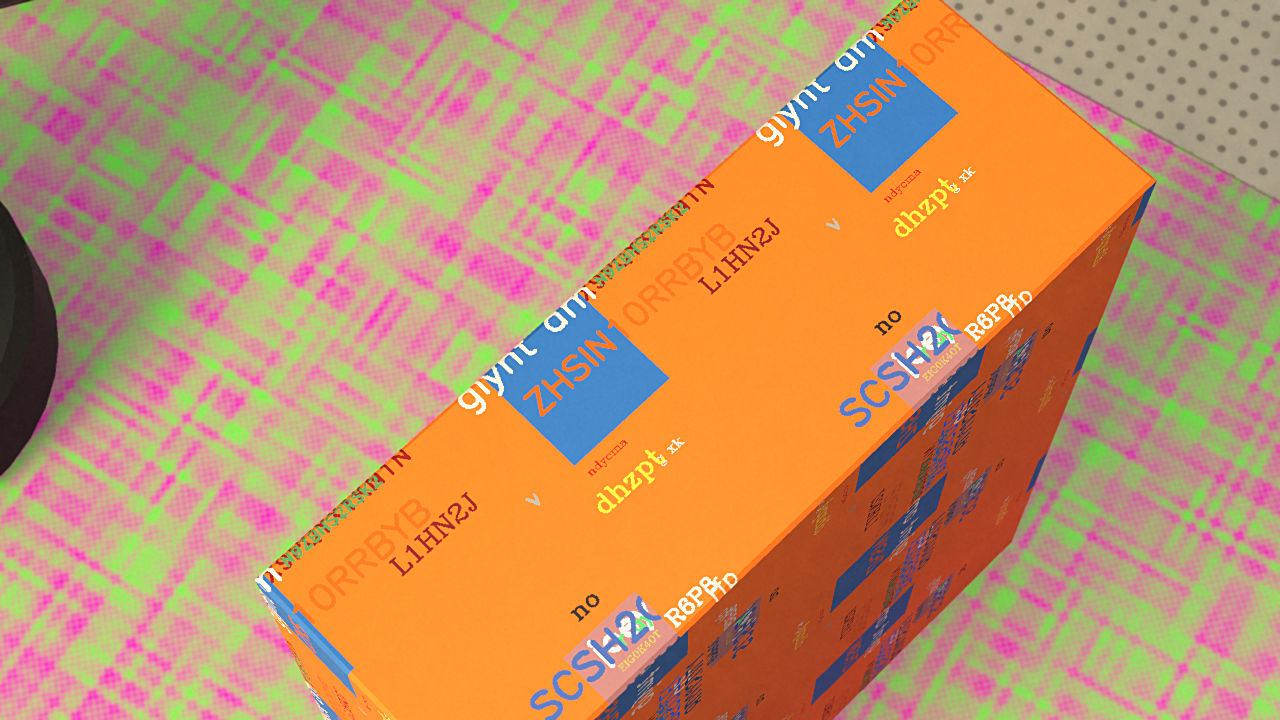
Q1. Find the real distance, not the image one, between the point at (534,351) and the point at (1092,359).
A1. 26.3 cm

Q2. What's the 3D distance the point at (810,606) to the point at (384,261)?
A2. 22.4 cm

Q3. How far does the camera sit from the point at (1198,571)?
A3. 64.2 cm

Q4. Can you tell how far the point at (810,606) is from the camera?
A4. 49.3 cm

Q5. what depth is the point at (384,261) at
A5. 67.7 cm

